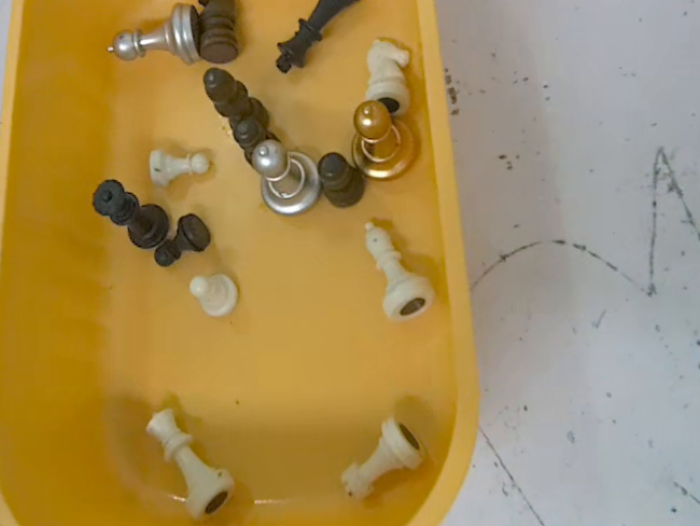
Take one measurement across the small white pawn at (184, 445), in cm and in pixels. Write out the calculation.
True size ≈ 4.1 cm
Edges: (166, 409), (217, 509)
Apparent size = sqrt((217 - 166)^2 + (509 - 409)^2) = 112 px
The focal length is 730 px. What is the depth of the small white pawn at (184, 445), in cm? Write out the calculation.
Depth = focal length * true size / apparent size = 730 * 4.1 / 112 = 26.7 cm
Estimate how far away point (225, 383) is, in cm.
28.4
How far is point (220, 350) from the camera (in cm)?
28.9
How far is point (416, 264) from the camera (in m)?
0.272
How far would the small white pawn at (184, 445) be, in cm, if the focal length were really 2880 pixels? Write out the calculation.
Depth = focal length * true size / apparent size = 2880 * 4.1 / 112 = 105.4 cm
